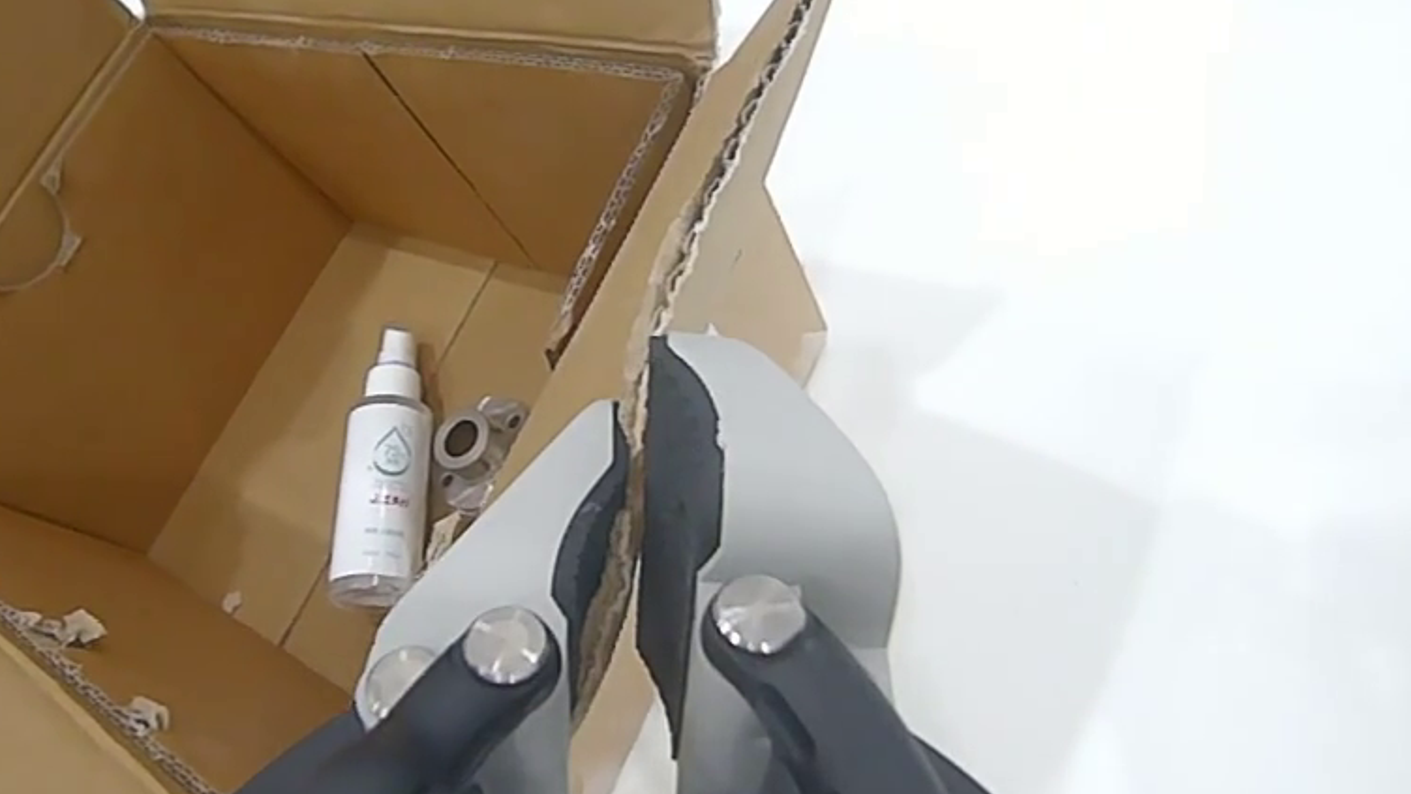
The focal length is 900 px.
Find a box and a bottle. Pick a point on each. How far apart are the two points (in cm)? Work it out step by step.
Box: at (72, 274), depth ≈ 39.6 cm
Bottle: at (381, 494), depth ≈ 38.4 cm
Gap in the image plane ≈ 17.1 cm
Depth gap = 39.6 - 38.4 = 1.2 cm
Total distance = √(gap in the image plane² + depth gap²) = √(17.1² + 1.2²) = 17.1 cm
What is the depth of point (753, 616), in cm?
8.6
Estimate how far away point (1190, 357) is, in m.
0.324
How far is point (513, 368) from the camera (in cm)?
43.4
